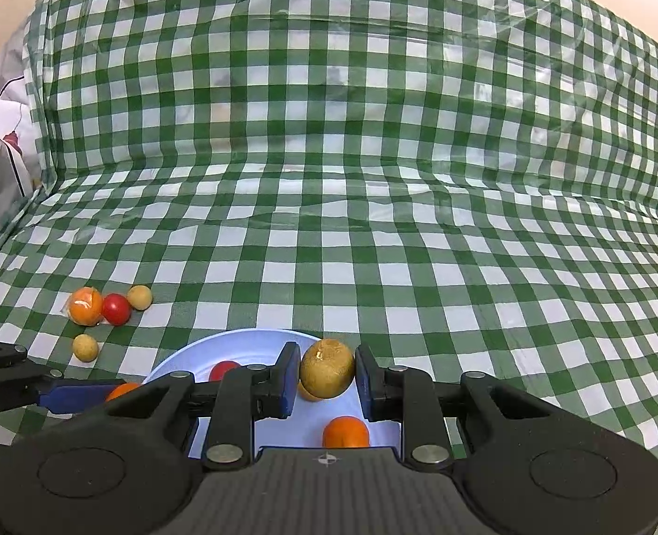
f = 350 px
(1) Tell me which of point [235, 73] and the brownish-yellow fruit at [328, 368] sits nearer to the lens. Answer in JSON.
Solution: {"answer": "brownish-yellow fruit at [328, 368]"}
(2) Tell me which of point [378, 335] and point [454, 256] sits nearer to the lens. Answer in JSON.
Solution: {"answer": "point [378, 335]"}
(3) Tell me which of point [447, 49] and point [567, 323] sits nearer to the lens. Answer in JSON.
Solution: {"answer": "point [567, 323]"}
